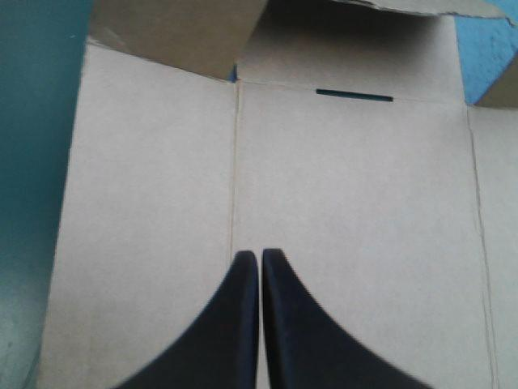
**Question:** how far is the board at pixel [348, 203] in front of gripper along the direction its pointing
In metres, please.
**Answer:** 0.145 metres

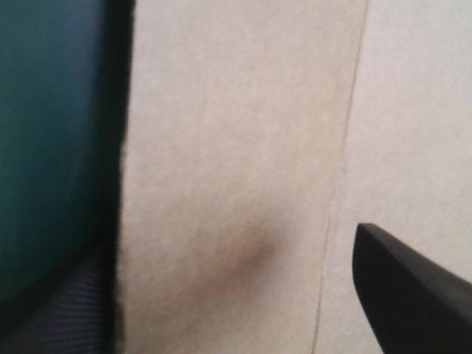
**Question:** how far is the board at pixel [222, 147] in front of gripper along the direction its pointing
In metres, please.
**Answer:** 0.014 metres

